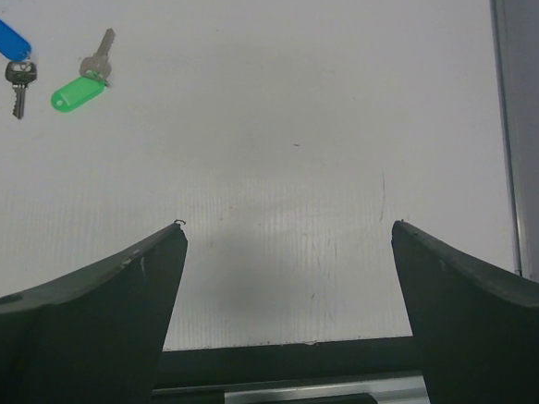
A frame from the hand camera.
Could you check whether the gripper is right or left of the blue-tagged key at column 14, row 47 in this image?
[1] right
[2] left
1
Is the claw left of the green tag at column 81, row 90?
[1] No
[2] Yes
1
